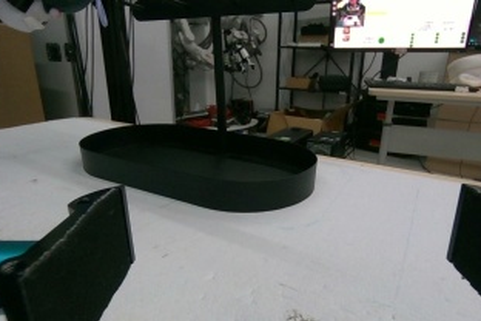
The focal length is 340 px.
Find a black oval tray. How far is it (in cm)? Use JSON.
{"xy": [228, 181], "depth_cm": 29.1}
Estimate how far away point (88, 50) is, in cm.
147.1
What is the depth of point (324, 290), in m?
0.205
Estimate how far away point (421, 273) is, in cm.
22.1
